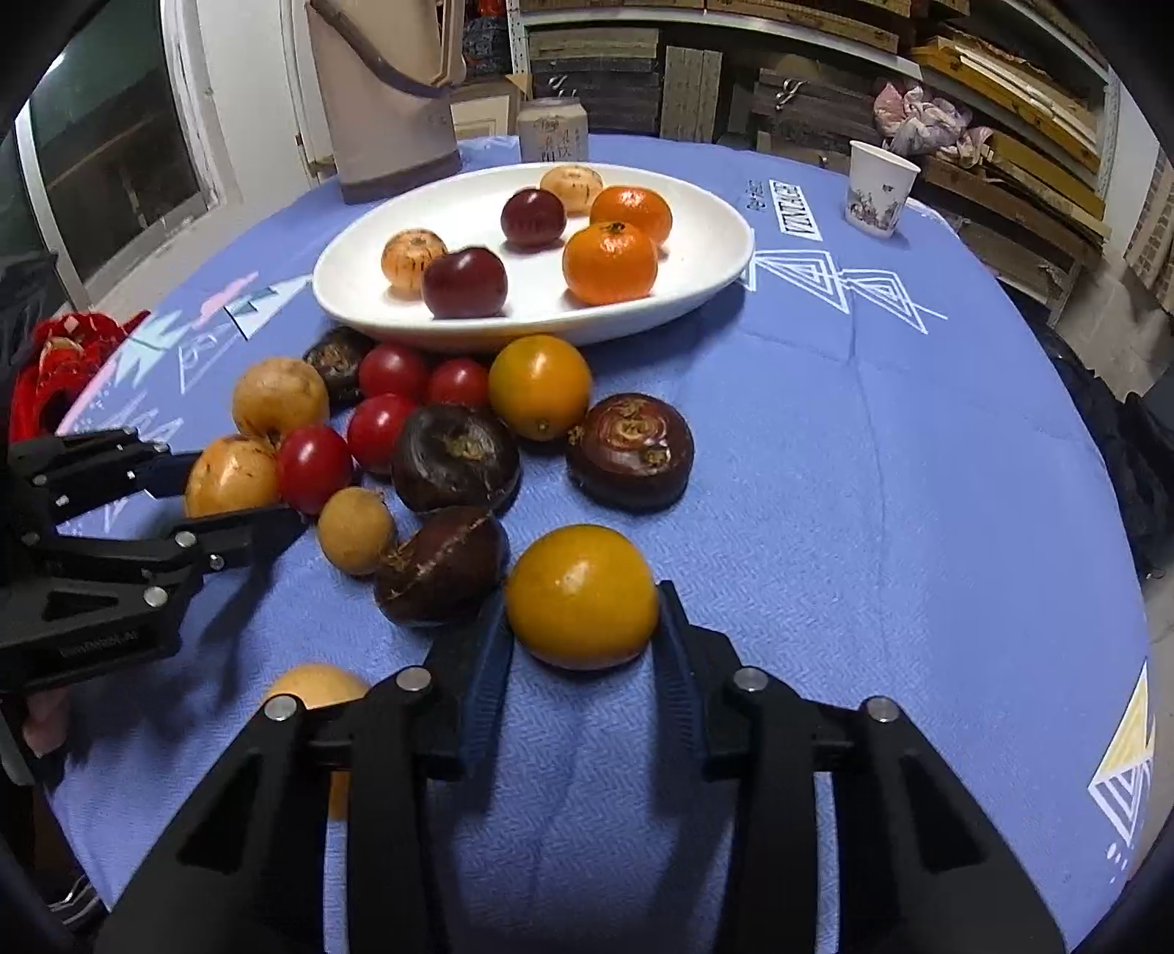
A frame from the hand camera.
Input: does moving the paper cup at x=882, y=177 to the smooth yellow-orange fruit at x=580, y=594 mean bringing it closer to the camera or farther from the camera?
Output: closer
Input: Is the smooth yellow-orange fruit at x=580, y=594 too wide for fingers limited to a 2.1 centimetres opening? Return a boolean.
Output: true
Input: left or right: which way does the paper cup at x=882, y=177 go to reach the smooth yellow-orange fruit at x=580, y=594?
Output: left
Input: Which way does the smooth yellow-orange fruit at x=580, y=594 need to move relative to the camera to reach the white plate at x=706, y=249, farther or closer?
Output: farther
